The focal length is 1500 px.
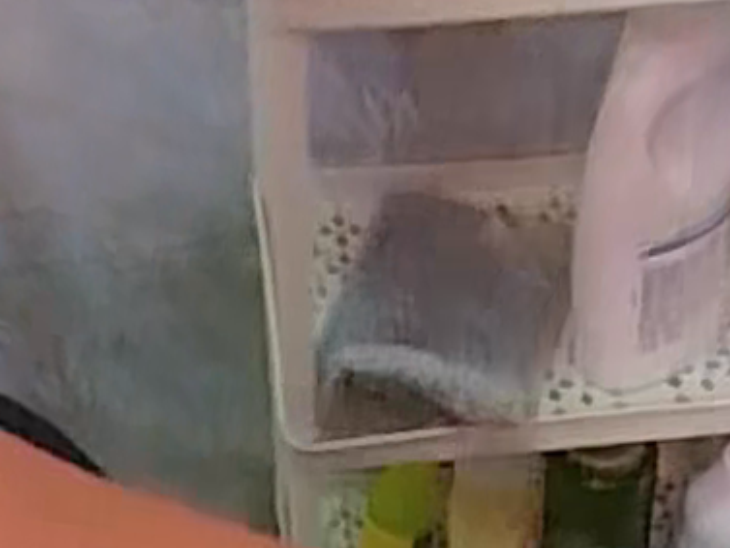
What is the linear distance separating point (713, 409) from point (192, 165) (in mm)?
302

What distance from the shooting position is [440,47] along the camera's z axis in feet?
2.44

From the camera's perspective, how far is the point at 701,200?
2.215 feet

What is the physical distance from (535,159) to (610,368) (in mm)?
138

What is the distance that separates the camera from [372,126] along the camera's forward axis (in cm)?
80.0

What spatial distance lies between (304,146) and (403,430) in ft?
0.66

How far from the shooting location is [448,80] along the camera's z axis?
2.506 feet

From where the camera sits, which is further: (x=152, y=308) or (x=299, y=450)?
(x=152, y=308)

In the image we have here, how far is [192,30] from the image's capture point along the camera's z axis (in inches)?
29.97

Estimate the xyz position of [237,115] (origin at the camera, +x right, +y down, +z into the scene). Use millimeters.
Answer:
(-67, -82, 794)

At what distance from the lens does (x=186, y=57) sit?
0.77m

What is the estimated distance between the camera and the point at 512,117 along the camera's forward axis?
0.79m

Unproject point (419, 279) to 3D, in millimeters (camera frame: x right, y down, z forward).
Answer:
(30, 3, 823)

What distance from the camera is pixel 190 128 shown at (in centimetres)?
79.7

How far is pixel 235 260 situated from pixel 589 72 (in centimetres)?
22.8

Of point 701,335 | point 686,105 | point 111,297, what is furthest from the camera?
point 111,297

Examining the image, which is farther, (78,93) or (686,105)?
(78,93)

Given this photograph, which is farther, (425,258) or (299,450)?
(425,258)

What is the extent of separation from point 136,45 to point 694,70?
11.11 inches

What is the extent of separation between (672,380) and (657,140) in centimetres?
15.5

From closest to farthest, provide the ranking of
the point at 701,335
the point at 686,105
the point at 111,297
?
the point at 686,105, the point at 701,335, the point at 111,297

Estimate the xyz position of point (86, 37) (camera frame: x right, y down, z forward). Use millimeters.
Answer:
(-138, -116, 758)

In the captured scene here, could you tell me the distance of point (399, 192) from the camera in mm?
838
